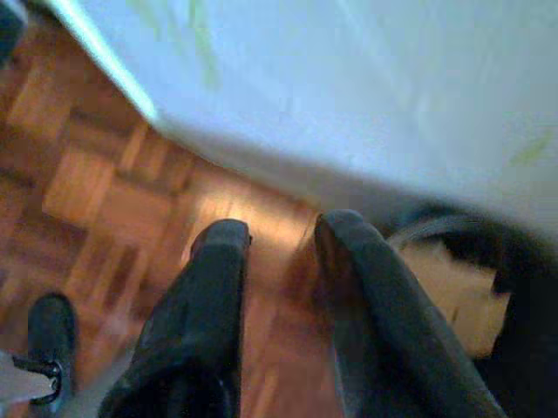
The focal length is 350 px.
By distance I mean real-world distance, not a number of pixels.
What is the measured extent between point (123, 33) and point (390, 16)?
0.224 metres

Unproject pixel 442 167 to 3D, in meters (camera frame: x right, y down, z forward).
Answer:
(0.148, -0.034, 0.306)

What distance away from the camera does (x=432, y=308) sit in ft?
0.210

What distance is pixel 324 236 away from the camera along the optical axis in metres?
0.099

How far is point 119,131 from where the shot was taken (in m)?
0.678

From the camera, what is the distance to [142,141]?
67.9 cm

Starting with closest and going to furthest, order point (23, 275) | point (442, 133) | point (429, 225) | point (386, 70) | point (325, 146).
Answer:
point (386, 70) < point (442, 133) < point (325, 146) < point (429, 225) < point (23, 275)

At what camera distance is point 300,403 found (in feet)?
2.180

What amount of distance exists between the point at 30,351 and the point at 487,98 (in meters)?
0.783

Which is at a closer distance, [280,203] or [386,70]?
[386,70]

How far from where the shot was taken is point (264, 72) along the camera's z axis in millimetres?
257

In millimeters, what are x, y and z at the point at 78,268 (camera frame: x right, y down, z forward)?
(-372, 119, 667)

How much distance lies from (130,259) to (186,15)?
1.794 ft

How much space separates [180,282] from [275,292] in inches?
24.57

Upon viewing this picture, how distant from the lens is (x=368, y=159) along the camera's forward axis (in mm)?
350

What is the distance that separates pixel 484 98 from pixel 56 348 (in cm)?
73.7

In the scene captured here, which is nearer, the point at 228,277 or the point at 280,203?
the point at 228,277

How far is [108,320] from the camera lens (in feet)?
2.163

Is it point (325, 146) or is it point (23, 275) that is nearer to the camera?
point (325, 146)

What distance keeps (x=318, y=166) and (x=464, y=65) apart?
0.817 ft

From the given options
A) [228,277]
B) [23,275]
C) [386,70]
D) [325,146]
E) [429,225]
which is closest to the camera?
[228,277]

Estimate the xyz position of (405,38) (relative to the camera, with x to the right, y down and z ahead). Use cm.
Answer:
(6.6, -8.4, 17.4)

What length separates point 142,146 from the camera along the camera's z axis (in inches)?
26.68
